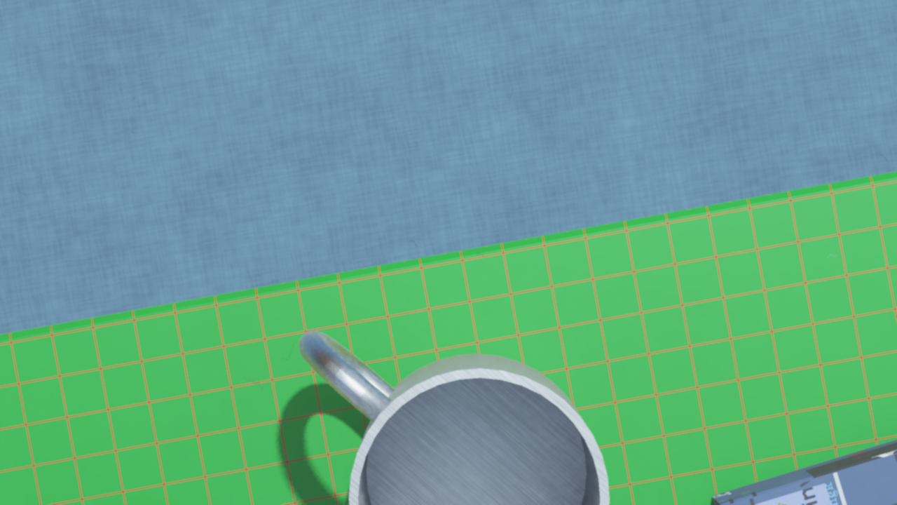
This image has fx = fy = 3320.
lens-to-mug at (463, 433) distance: 120 cm
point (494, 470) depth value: 120 cm
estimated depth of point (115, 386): 120 cm
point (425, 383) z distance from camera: 109 cm
